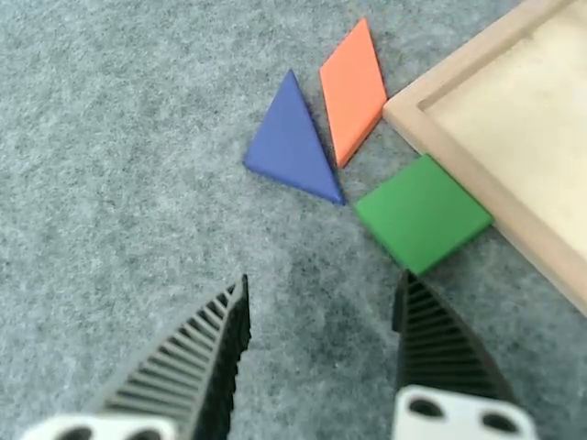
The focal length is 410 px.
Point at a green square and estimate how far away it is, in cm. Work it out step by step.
Pixel: (422, 214)
Edge pixels: (380, 244), (461, 186)
Size in the image = √((461 - 380)² + (244 - 186)²) = 100 px
Real size ≈ 3.7 cm
Depth = focal length × real size / size in the image = 410 × 3.7 / 100 = 15.2 cm
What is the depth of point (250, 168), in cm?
17.7
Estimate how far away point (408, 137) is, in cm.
16.6
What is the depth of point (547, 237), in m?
0.142
